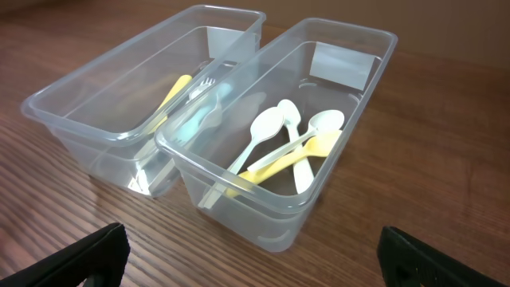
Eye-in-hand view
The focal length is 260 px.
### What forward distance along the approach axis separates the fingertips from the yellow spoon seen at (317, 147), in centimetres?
20.2

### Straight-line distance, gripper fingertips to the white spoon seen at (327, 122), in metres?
0.269

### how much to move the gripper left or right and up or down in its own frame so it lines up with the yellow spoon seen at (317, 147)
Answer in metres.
right 0.075, down 0.060

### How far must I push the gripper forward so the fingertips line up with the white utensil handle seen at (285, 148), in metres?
0.198

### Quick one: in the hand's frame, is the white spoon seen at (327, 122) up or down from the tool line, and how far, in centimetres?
down 4.5

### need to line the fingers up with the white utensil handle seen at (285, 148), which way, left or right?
right

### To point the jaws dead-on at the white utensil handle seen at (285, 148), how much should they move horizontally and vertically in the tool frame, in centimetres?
right 3.7, down 6.0

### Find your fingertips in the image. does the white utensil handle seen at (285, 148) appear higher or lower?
higher

